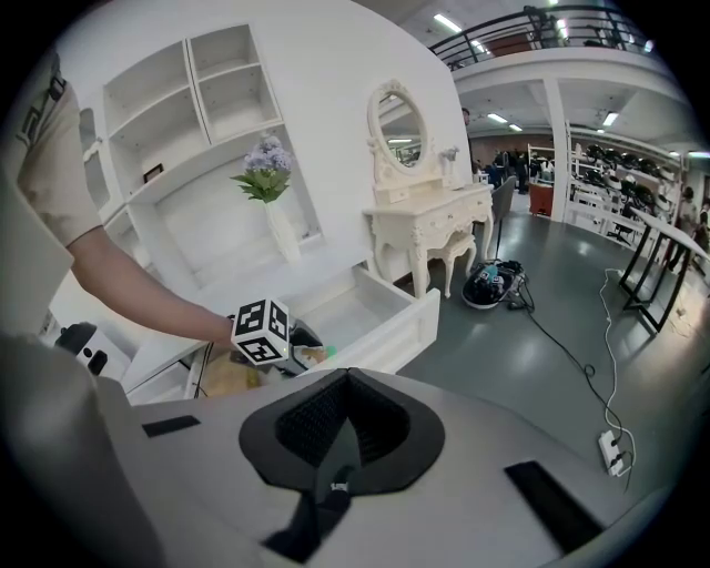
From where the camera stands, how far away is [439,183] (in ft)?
3.573

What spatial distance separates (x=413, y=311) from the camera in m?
0.266

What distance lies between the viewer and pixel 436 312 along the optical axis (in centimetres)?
30.0

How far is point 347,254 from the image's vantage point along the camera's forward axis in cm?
49.1

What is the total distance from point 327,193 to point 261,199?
523 mm

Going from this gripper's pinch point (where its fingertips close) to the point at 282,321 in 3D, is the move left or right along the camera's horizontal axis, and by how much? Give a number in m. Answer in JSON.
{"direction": "left", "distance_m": 0.103}

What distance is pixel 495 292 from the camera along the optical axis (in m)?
0.964

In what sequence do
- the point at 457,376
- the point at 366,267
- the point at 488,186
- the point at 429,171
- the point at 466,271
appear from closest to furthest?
the point at 366,267
the point at 457,376
the point at 488,186
the point at 429,171
the point at 466,271

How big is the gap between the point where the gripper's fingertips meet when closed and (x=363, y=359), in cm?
16.5

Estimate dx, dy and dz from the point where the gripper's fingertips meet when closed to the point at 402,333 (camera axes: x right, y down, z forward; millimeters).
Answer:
(93, 30, 169)

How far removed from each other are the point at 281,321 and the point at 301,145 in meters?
0.931

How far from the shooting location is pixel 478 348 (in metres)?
0.821

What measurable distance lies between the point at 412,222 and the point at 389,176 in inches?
18.94

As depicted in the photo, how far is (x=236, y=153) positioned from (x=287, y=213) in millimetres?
387

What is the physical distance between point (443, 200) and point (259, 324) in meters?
0.984

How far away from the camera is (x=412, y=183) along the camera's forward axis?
3.220 feet

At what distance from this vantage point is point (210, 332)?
0.756 feet

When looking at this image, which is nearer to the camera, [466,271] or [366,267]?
[366,267]

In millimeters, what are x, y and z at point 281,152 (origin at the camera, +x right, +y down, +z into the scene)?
(-192, -358, 365)

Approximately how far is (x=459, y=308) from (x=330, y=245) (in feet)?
3.419

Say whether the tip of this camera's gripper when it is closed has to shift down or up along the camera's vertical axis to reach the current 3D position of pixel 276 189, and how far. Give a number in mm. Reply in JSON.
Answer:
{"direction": "up", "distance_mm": 344}

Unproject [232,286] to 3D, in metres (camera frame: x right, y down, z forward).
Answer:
(-0.454, 0.007, 0.558)

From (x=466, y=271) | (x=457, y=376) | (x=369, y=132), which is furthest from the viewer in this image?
(x=466, y=271)

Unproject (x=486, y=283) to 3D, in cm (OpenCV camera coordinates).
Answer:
(96.7, -1.0, 102.2)

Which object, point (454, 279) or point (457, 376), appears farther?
point (454, 279)

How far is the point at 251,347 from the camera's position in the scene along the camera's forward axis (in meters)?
0.211

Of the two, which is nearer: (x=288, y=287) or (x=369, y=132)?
(x=288, y=287)
